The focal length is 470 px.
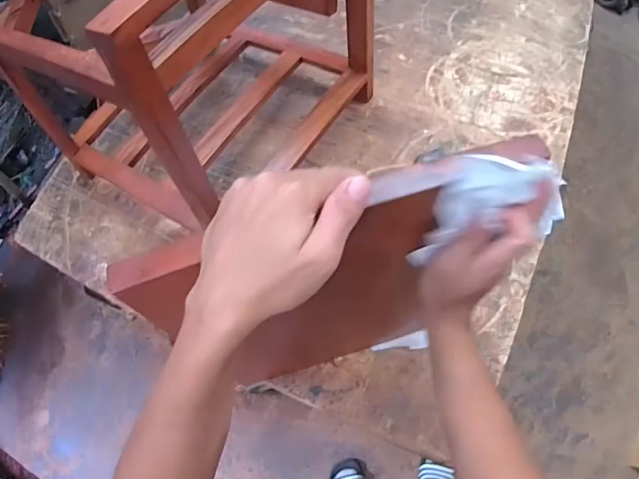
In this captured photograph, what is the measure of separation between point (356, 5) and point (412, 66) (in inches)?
11.43

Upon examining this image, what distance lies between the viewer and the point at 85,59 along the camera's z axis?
1.420 ft

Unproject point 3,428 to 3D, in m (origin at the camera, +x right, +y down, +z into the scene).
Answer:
(-1.418, 0.787, 1.612)

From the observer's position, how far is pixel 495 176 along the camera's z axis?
344 mm

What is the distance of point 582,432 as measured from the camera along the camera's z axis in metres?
1.391

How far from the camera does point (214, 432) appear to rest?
0.323 metres

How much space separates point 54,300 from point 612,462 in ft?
7.887

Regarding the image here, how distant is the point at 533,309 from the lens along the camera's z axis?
1563 mm

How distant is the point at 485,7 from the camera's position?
3.474 feet

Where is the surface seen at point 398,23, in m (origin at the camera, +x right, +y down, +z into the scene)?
(0.183, -0.526, 1.041)

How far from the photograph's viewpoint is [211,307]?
292mm

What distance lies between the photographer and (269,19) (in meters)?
1.080

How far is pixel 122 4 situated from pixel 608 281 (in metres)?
1.834

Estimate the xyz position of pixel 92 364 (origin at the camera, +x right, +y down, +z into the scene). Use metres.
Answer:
(-0.922, 0.483, 1.690)

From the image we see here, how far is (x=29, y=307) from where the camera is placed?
1.860m

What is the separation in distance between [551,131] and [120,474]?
3.045ft

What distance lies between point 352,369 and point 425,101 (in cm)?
55.6
